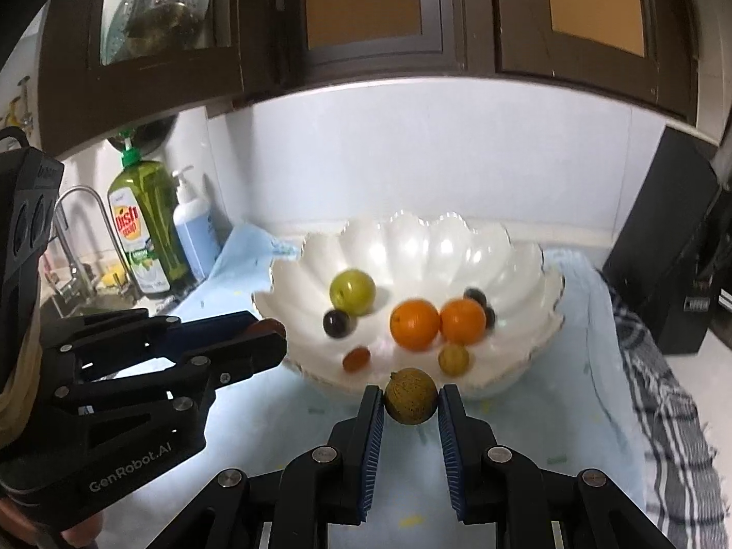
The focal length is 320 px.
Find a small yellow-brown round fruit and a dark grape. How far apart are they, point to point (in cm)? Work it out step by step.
Small yellow-brown round fruit: at (410, 399), depth ≈ 11.5 cm
Dark grape: at (335, 319), depth ≈ 29.7 cm
Gap in the image plane ≈ 7.5 cm
Depth gap = 29.7 - 11.5 = 18.2 cm
Straight-line distance = sqrt(gap in the image plane^2 + depth gap^2) = sqrt(7.5^2 + 18.2^2) = 19.7 cm
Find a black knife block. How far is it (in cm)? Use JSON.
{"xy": [651, 266], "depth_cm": 26.6}
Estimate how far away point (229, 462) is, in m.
0.20
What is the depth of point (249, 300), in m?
0.38
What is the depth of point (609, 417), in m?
0.21
